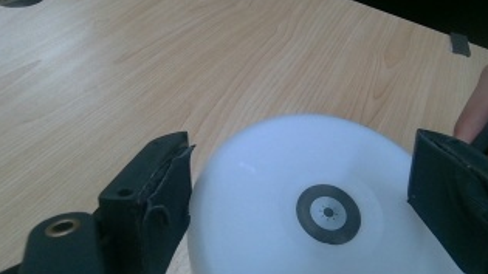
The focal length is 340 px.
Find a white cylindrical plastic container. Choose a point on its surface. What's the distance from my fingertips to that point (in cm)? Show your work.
Where the fingertips would meet: pixel (295, 154), depth: about 11.2 cm
White cylindrical plastic container: pixel (313, 246), depth: about 9.1 cm
Forward = object depth - fingertip depth = 9.1 - 11.2 = -2.1 cm
Right of the fingertips: about 0.3 cm
Down from the fingertips: about 2.4 cm
Total distance = sqrt(forward^2 + right^2 + down^2) = sqrt((-2.1)^2 + 0.3^2 + 2.4^2) = 3.2 cm
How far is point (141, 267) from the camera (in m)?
0.07
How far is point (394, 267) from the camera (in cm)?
9.0
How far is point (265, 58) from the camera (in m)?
0.34
